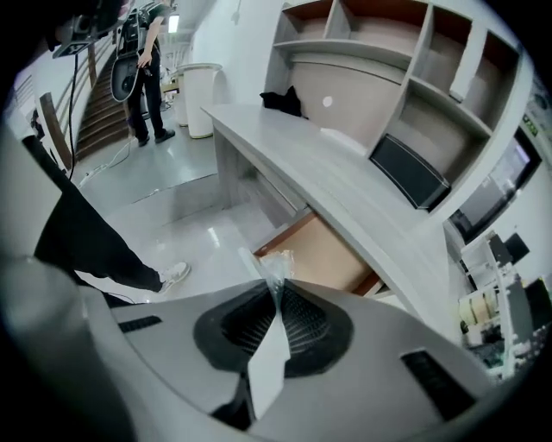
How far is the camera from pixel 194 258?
0.684 m

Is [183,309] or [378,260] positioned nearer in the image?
[183,309]

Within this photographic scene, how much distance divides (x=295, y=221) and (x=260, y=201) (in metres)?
0.565

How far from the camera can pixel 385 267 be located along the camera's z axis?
0.380 ft

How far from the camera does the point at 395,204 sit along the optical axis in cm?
20.8

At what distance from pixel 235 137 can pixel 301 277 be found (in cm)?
35.5

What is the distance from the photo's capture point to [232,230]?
860 mm

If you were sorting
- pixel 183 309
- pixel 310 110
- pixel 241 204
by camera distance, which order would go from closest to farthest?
pixel 183 309
pixel 310 110
pixel 241 204

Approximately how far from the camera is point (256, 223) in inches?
36.64

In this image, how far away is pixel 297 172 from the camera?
0.642ft

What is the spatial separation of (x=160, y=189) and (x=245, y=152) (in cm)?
68.6

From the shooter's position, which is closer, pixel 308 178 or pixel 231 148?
pixel 308 178

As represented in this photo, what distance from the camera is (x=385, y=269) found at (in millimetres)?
114

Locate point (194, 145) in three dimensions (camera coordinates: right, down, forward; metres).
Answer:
(-0.807, -0.683, 1.038)

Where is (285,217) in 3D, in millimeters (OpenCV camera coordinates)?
(39, 4, 749)

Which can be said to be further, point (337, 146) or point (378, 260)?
point (337, 146)

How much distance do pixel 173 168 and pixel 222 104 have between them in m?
0.581

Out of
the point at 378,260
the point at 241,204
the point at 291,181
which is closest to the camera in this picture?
the point at 378,260

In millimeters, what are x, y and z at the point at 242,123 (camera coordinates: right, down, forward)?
(-105, -276, 330)

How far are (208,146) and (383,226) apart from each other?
1382mm

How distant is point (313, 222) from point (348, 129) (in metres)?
0.473

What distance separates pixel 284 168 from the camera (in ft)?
0.636

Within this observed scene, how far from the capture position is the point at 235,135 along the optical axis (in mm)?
274
